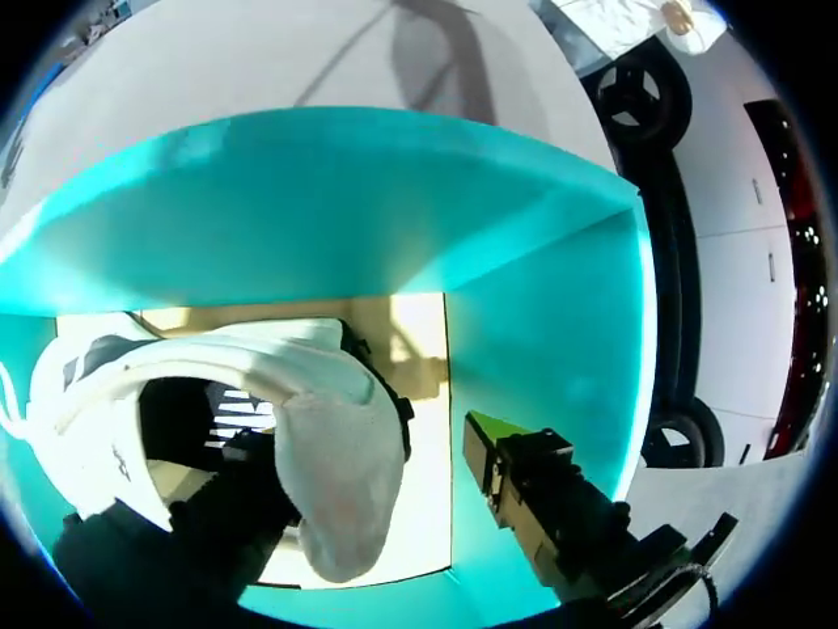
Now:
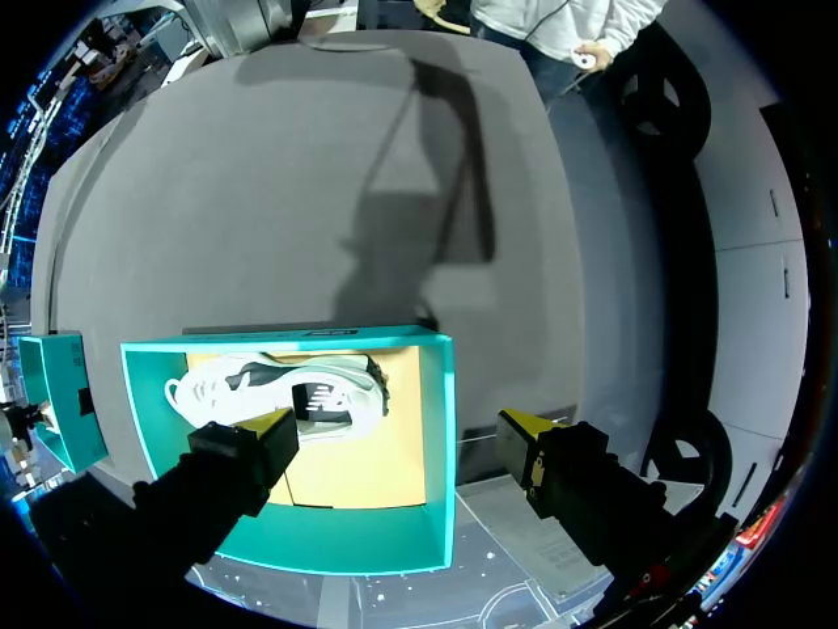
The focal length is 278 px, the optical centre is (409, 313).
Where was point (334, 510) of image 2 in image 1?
[304, 591]
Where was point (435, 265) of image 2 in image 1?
hidden
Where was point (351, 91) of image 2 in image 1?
out of view
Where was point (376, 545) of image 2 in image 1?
out of view
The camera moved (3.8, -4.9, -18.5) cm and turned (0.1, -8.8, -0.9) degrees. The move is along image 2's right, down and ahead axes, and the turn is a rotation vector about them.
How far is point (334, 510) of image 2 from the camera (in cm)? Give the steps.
Same point in image 1: (304, 591)
Lens distortion: too large to triangulate
Depth by eye ≈ 34.2 cm
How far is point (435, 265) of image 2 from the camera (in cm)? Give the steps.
Same point in image 1: hidden, so can't triangulate
Depth by eye ≈ 36.9 cm
